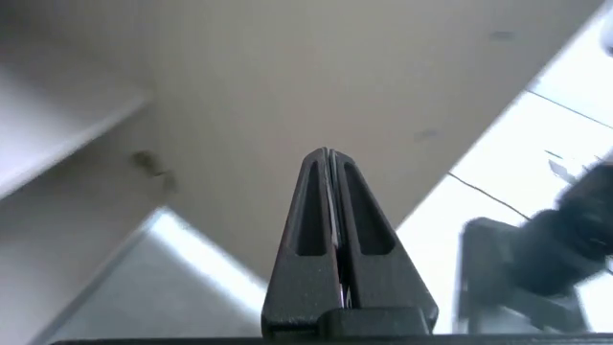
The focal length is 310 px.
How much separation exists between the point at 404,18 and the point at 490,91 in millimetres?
111

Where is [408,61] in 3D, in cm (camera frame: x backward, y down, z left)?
(-32.3, -11.8, -10.6)

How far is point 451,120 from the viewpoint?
1.116 ft

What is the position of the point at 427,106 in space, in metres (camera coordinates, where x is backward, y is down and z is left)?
(-0.343, -0.076, -0.134)

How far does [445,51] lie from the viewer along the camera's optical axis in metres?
0.303

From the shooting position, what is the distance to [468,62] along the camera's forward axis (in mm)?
300

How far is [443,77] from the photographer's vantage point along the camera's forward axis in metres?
0.318

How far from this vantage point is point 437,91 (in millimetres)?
329

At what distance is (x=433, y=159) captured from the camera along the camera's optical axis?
37.4cm

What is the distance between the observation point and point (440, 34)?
296 mm

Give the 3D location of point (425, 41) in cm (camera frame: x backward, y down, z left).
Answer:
(-30.5, -13.1, -11.7)

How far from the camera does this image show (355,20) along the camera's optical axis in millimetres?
317

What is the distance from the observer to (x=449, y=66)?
31.0 centimetres
